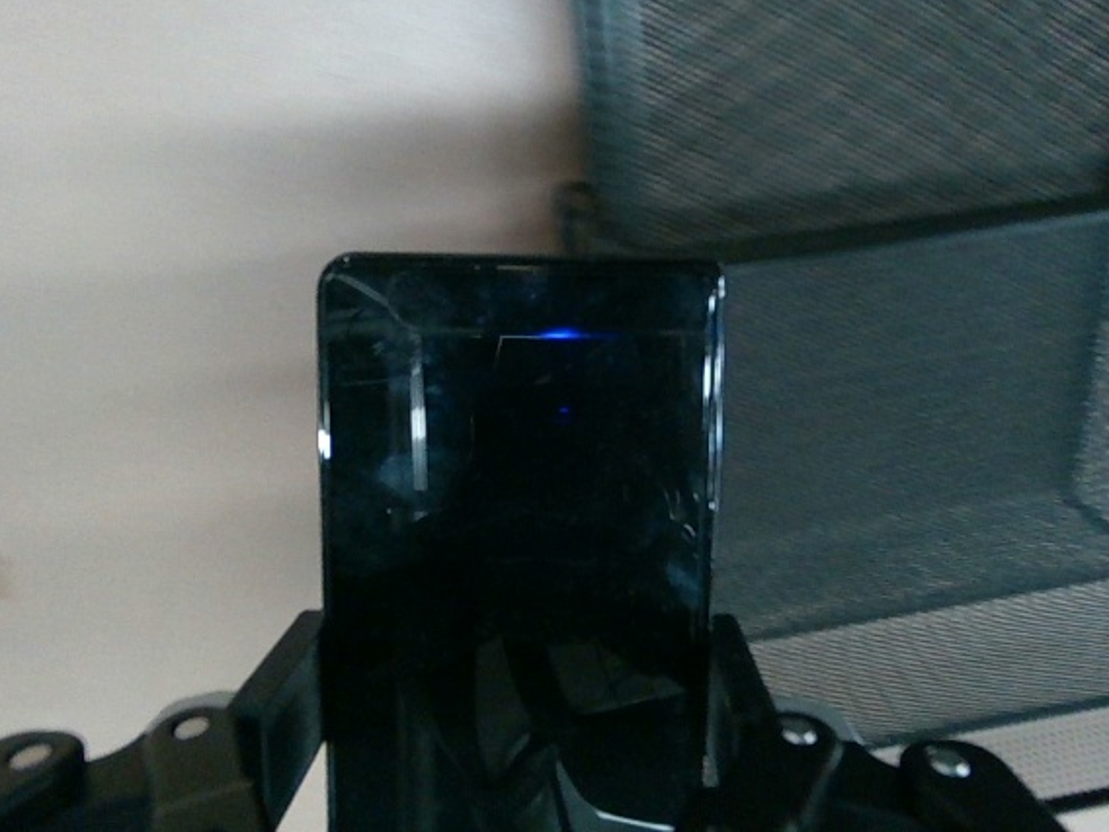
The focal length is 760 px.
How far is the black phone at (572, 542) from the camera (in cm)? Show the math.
Actual size ≈ 6.9 cm
Edge pixels: (325, 542), (709, 542)
Size in pixels = 709 − 325 = 384 px
Depth = focal length × actual size / size in pixels = 760 × 6.9 / 384 = 13.7 cm
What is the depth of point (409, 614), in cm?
13.8
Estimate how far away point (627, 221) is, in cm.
31.4
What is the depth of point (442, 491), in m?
0.133
